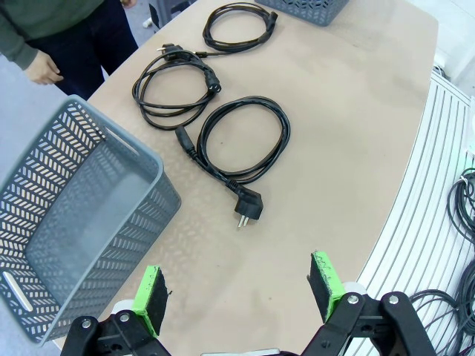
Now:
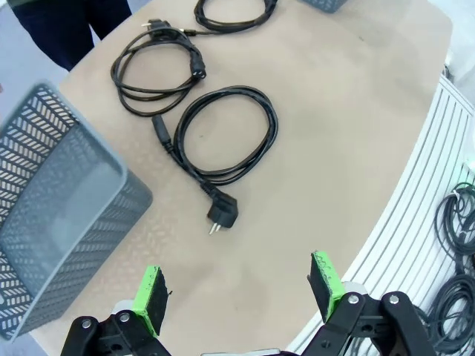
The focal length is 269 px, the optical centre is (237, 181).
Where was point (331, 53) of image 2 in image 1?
[329, 61]
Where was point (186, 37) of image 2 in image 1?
[199, 58]
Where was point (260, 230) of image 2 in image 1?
[284, 221]
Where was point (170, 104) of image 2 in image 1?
[190, 118]
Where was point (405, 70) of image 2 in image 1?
[398, 68]
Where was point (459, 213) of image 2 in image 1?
[470, 197]
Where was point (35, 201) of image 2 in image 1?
[63, 215]
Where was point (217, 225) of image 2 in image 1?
[245, 218]
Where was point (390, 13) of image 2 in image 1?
[378, 20]
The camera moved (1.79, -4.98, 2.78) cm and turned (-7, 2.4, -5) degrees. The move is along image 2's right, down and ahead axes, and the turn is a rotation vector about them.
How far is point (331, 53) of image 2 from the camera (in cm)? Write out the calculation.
Match in image 1: (329, 61)
Lens distortion: too large to triangulate
Depth ≈ 42.6 cm
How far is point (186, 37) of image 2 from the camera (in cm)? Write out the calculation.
Match in image 1: (199, 58)
Lens distortion: too large to triangulate
Depth ≈ 41.2 cm
